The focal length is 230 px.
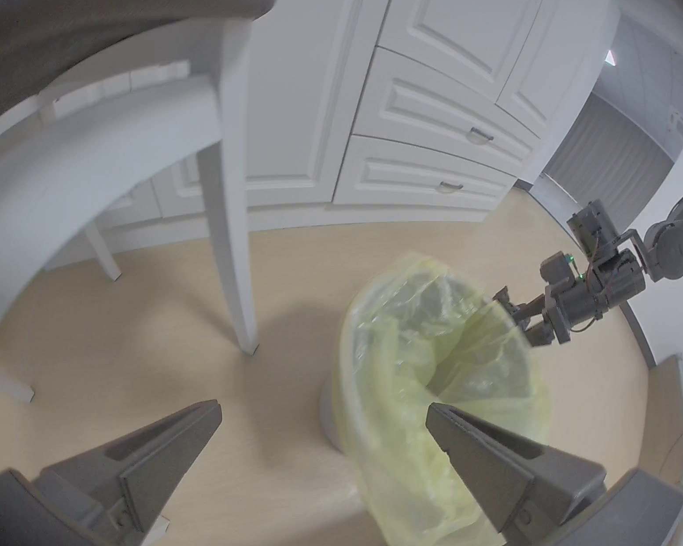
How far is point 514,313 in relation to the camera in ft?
1.31

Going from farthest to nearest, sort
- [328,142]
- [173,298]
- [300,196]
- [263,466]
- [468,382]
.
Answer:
[300,196] → [328,142] → [173,298] → [263,466] → [468,382]

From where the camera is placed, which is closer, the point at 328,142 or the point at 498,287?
the point at 328,142

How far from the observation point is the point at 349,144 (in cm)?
46.5

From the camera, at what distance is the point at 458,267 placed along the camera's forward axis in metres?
0.70

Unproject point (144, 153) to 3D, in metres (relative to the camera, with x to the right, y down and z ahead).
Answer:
(-0.077, -0.051, 0.067)

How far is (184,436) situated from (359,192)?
1.984 ft

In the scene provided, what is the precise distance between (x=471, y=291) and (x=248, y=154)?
1.459ft

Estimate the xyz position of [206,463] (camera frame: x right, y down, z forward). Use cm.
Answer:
(-19.7, 28.0, 23.5)

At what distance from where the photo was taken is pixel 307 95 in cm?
35.5

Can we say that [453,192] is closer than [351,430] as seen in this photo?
No

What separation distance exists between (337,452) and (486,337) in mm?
282

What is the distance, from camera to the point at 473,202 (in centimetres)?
81.6

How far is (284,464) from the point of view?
0.27 meters

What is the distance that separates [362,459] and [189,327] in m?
0.39

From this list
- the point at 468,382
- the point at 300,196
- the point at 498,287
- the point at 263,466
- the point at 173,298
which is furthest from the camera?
the point at 498,287

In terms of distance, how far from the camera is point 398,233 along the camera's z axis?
722 mm

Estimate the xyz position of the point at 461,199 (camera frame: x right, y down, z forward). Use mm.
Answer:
(437, -270, 774)

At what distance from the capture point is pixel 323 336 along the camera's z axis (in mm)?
430

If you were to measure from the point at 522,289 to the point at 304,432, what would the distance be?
898 millimetres

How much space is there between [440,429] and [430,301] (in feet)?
0.58

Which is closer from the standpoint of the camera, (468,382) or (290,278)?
(468,382)

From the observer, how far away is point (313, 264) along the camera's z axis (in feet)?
1.80
